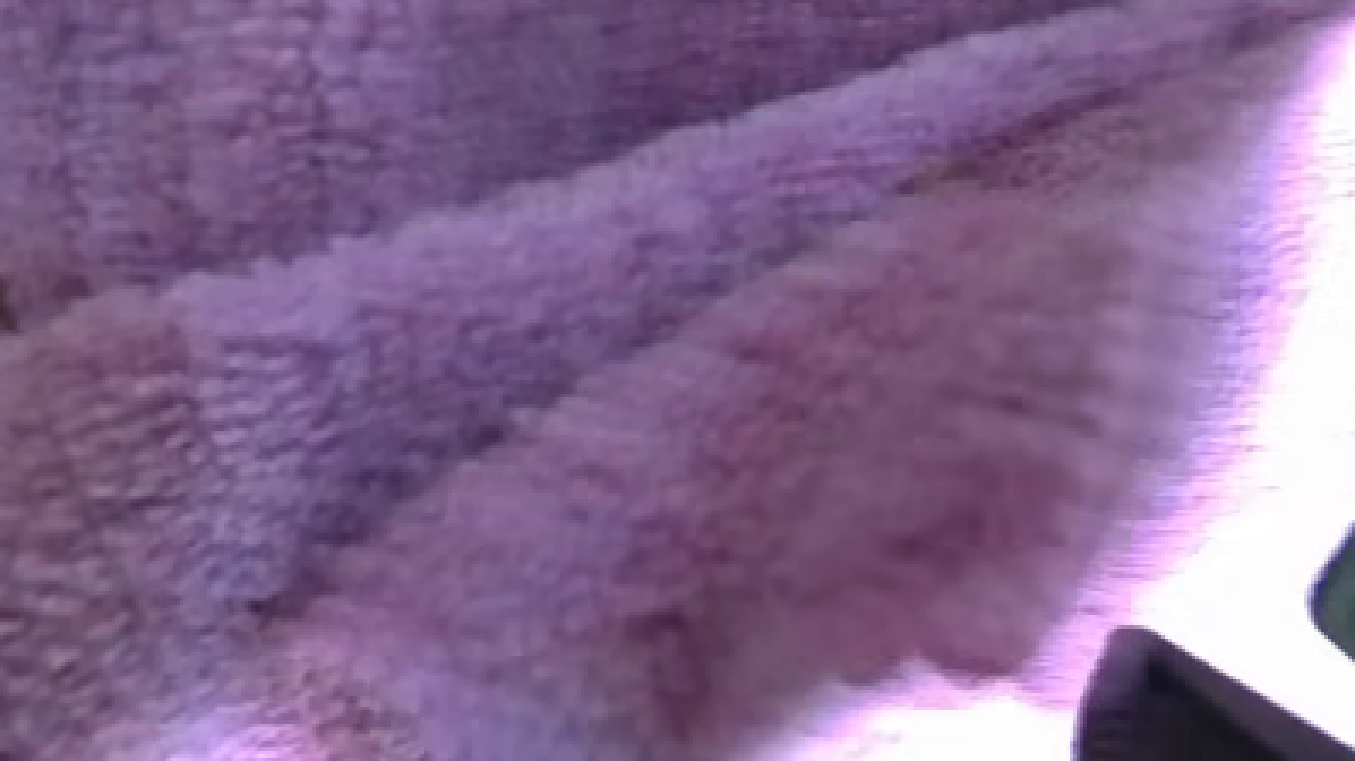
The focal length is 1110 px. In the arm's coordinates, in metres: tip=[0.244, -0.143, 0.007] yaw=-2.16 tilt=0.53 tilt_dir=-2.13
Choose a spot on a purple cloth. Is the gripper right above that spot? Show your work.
Purple cloth: at (765, 225)
Going straight down, the gripper lands at: (585, 680)
Offset right in the picture: about 0.021 m
Offset up in the picture: about 0.037 m
Picture right, in the arm's axes = (cos(yaw), sin(yaw)) = (cos(-2.16), sin(-2.16)) = (-0.556, -0.831)
Picture up, in the arm's axes = (-sin(yaw), cos(yaw)) = (0.831, -0.556)
Move = offset right * picture right + offset up * picture up = 0.021 * (-0.556, -0.831) + 0.037 * (0.831, -0.556) = (0.019, -0.038) m
Goal = tip + move = (0.244, -0.143) + (0.019, -0.038) = (0.263, -0.181) m
Distance to move = sqrt(0.019^2 + (-0.038)^2) = 0.042 m
Lined up (within 0.02 m)? 0.042 >= 0.02, so no
